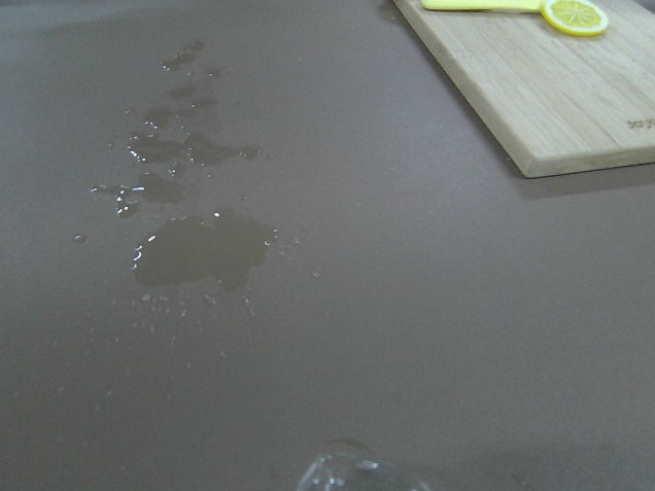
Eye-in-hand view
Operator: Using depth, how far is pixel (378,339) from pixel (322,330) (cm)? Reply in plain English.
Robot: The real-world distance between pixel (378,339) and pixel (322,330) is approximately 2.8 cm.
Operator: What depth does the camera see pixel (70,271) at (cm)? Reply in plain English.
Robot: From where the picture was taken, pixel (70,271) is about 25.8 cm away.
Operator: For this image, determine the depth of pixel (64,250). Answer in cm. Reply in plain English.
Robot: The depth of pixel (64,250) is 26.8 cm.
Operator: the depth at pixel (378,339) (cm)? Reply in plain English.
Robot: Measured from the camera, pixel (378,339) is 23.4 cm away.
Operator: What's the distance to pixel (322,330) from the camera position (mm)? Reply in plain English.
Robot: Along the camera's viewing axis, pixel (322,330) is 236 mm out.
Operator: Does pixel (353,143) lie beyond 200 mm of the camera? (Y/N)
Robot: Y.
